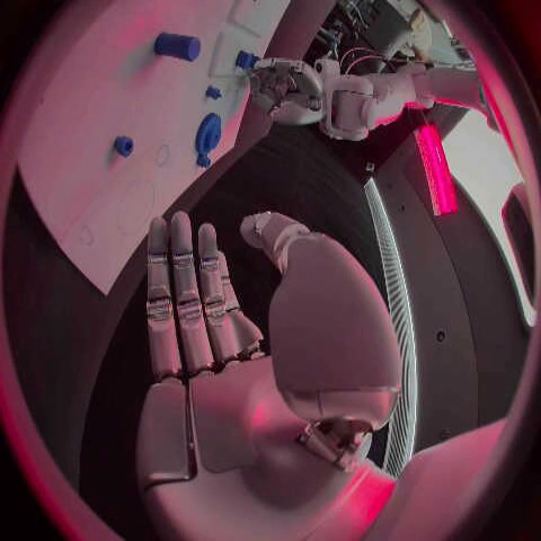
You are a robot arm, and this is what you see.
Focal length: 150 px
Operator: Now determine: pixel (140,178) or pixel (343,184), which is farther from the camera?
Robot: pixel (343,184)
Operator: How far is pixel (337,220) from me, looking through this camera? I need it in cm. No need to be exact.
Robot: around 129 centimetres
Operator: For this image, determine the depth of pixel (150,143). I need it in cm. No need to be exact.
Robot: around 11 centimetres
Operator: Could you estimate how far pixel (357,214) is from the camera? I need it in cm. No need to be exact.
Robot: around 157 centimetres
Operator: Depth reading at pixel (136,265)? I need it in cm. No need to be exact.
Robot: around 19 centimetres
